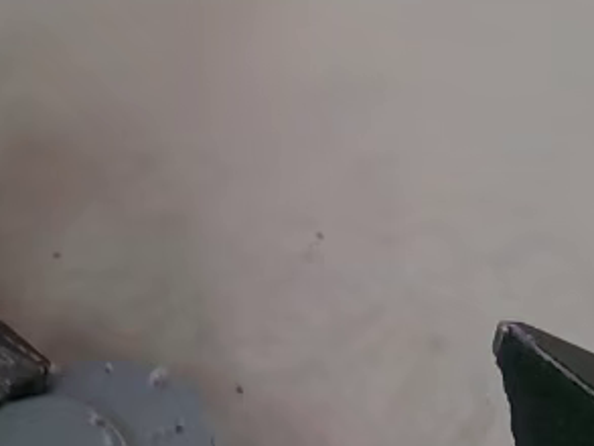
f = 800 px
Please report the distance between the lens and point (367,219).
232 mm
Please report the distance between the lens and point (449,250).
221 mm
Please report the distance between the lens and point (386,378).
202 mm
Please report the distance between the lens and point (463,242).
222 mm
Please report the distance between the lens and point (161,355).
216 mm
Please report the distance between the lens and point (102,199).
259 mm
